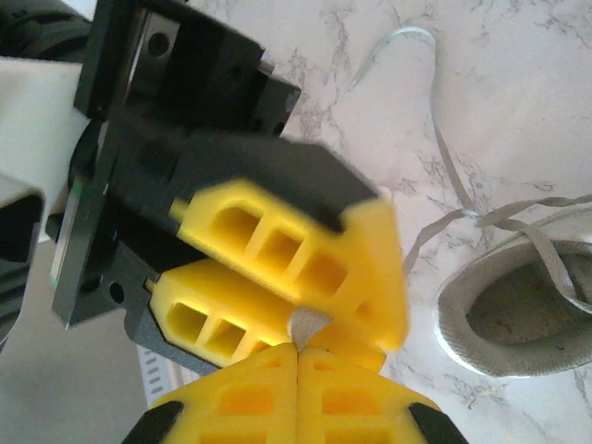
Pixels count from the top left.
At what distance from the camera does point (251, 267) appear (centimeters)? around 8.7 centimeters
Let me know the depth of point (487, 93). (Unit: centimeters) around 30.9 centimeters
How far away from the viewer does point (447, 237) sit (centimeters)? around 30.1 centimeters
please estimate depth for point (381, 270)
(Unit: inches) around 3.3 inches
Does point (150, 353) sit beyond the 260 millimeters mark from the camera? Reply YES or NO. YES
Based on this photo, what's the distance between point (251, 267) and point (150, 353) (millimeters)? around 396 millimeters
